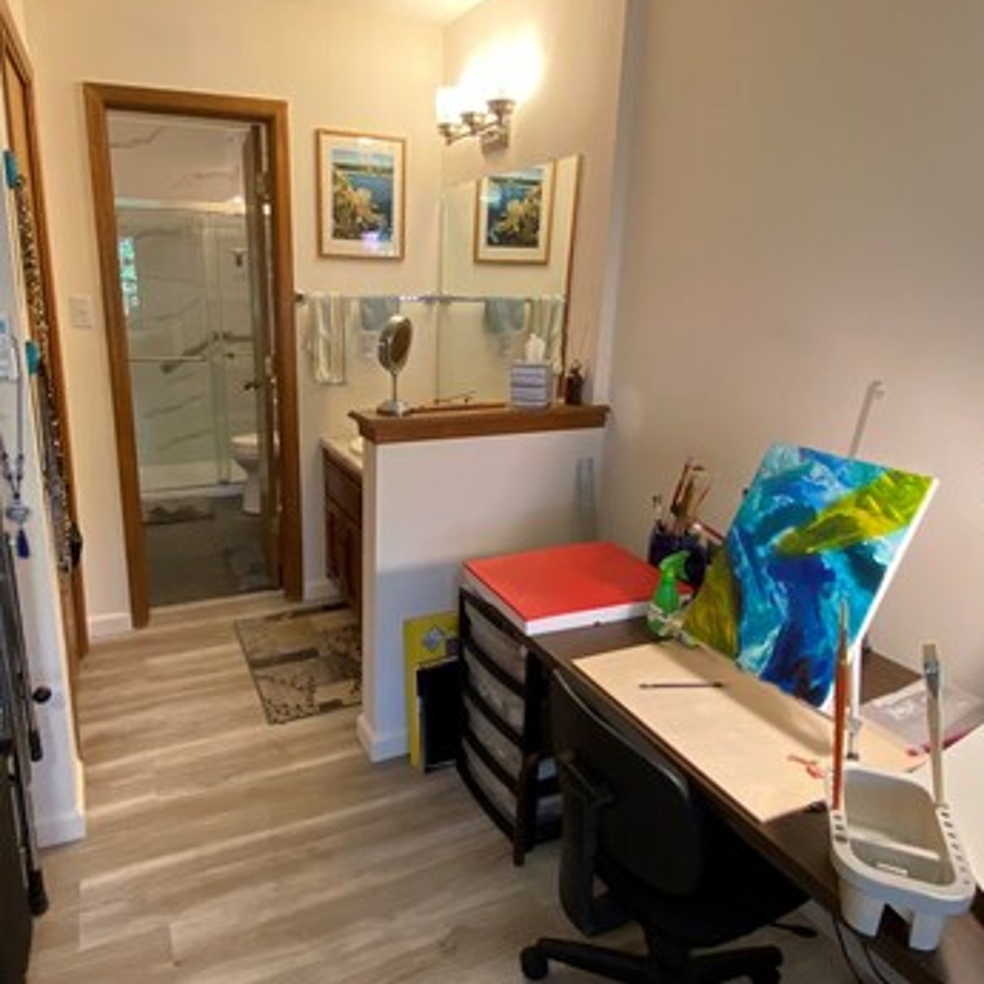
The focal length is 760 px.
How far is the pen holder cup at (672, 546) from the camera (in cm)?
183.3
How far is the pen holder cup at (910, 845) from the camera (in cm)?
97.6
